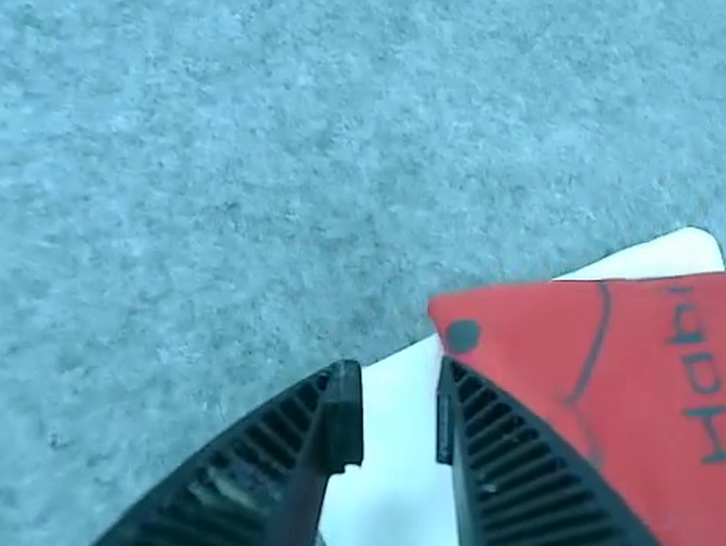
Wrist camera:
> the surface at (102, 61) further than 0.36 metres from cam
No.
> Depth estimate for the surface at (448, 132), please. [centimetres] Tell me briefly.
The range from the camera to the surface at (448, 132) is 25.4 centimetres.
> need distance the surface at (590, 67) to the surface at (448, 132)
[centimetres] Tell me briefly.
The straight-line distance between the surface at (590, 67) and the surface at (448, 132) is 9.6 centimetres.
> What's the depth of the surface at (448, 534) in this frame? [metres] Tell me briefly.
The surface at (448, 534) has a depth from the camera of 0.178 metres.
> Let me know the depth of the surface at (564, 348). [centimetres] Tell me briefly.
In this image, the depth of the surface at (564, 348) is roughly 19.1 centimetres.
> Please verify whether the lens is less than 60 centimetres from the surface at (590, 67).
Yes.
